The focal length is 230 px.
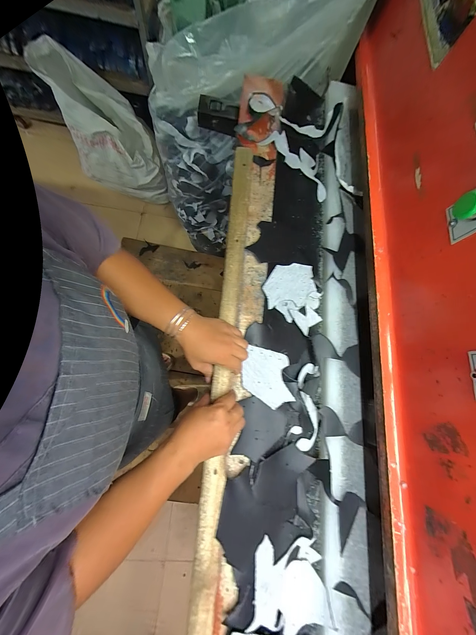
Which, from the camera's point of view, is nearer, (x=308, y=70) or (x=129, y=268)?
(x=129, y=268)

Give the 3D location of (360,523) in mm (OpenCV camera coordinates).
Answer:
(217, 363, 406)

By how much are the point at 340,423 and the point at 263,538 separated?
23.8 cm

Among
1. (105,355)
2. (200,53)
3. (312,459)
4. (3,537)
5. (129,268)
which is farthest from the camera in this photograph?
(200,53)

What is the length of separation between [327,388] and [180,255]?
1.209 metres

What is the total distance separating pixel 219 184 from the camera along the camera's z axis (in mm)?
991

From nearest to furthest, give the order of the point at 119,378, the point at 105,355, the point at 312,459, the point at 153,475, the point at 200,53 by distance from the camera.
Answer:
the point at 105,355, the point at 119,378, the point at 153,475, the point at 312,459, the point at 200,53

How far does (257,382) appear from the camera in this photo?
0.453 meters

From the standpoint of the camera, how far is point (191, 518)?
122.8cm

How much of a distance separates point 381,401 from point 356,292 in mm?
227

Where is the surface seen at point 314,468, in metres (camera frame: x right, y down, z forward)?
(0.145, 0.285, 0.433)

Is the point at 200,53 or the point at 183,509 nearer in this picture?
the point at 200,53

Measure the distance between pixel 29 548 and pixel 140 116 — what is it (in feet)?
5.636

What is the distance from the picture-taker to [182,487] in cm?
115.4

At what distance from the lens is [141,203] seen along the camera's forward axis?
59.59 inches

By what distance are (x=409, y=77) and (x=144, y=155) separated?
46.47 inches

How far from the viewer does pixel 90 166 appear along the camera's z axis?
49.59 inches

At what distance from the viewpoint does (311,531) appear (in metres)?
0.419

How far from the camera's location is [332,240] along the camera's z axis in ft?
1.799

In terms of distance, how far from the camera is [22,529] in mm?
160

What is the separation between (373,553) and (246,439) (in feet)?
0.928

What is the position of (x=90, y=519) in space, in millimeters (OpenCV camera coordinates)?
(-176, 243, 276)
